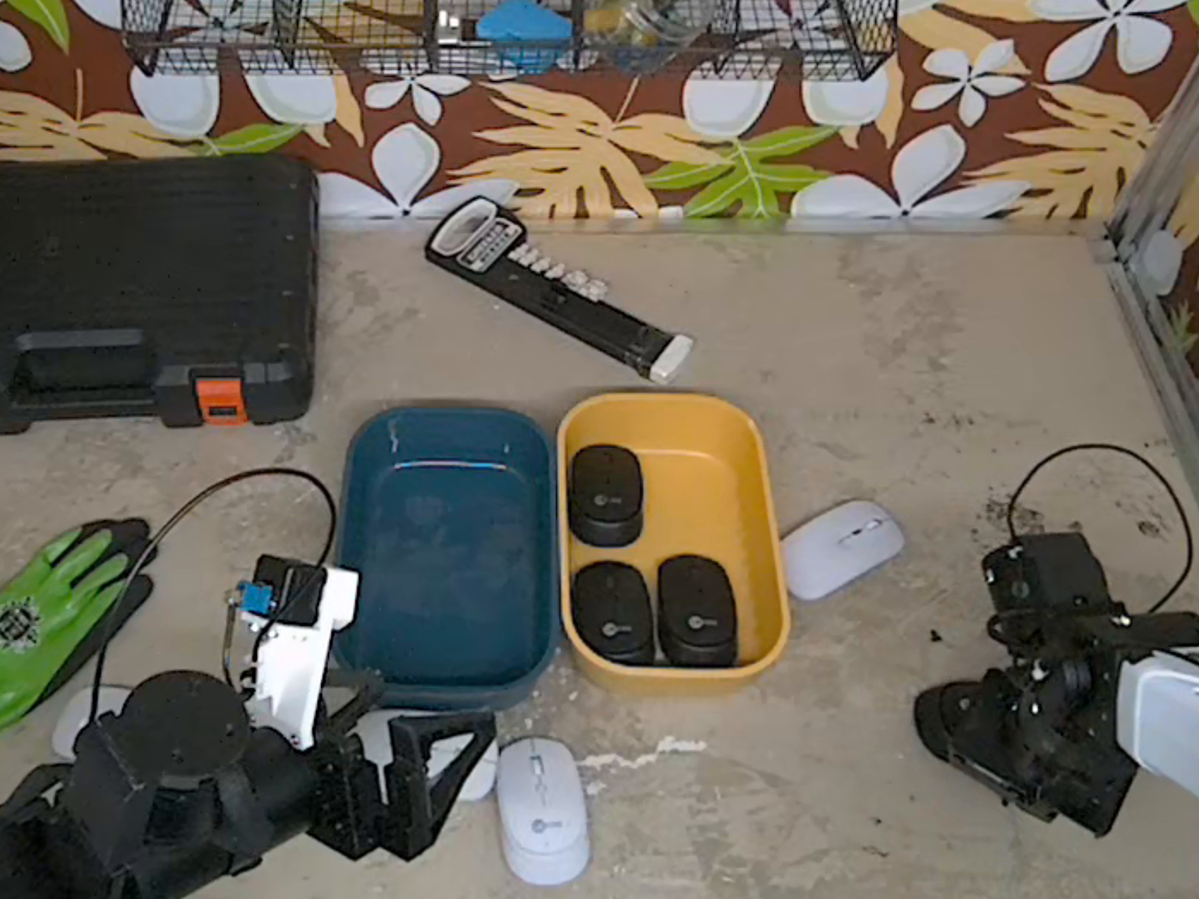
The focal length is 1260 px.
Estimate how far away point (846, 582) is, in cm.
97.5
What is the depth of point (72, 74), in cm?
112.9
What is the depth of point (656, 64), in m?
0.924
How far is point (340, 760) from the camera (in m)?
0.617
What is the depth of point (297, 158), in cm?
118.7
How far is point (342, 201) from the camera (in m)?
1.237
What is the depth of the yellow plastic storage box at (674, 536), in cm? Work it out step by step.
True span ~ 23.3 cm
Edges: (668, 388), (680, 683)
Apparent span = sqrt((680 - 668)**2 + (683 - 388)**2) = 295 px
Distance from the camera = focal length * true span / apparent span = 1260 * 23.3 / 295 = 99.5 cm
